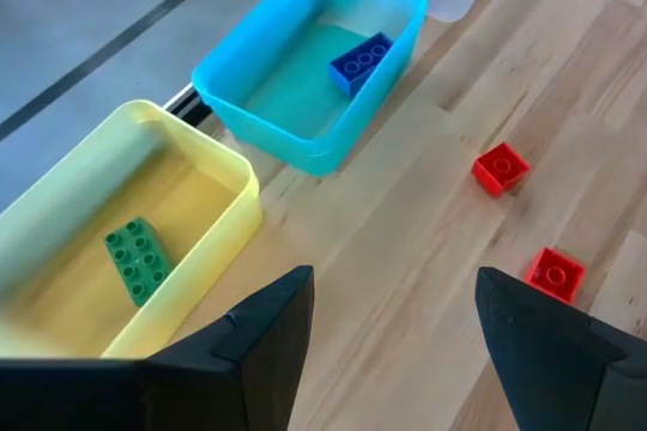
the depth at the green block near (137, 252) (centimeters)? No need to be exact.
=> 29 cm.
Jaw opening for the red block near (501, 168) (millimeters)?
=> 37 mm.
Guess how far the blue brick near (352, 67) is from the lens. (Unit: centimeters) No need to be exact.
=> 35 cm.
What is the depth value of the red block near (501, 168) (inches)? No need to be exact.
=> 13 in.
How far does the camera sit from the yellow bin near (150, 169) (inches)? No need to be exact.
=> 13 in.
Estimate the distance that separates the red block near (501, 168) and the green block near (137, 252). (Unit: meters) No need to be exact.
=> 0.29 m.
